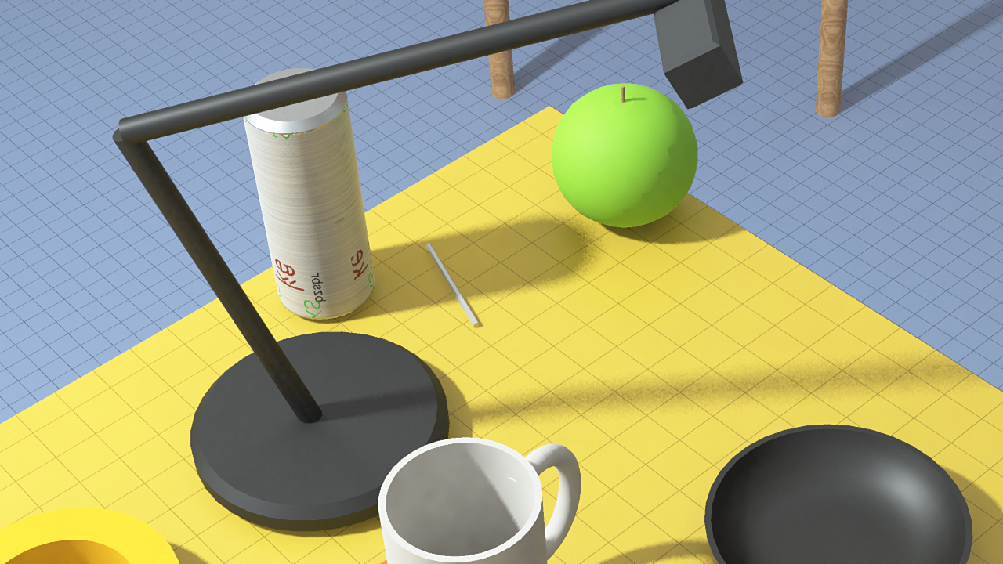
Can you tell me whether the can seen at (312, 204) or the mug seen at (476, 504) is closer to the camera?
The mug
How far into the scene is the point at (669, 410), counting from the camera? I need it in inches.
36.7 inches
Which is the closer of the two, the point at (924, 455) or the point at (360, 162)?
The point at (924, 455)
